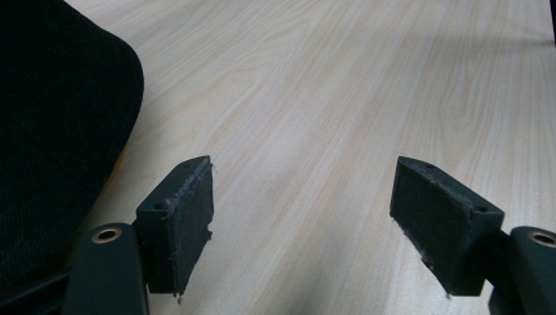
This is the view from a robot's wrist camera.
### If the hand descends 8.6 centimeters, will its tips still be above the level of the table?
No

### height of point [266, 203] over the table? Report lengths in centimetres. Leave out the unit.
0.0

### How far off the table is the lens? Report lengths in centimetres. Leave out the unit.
15.2

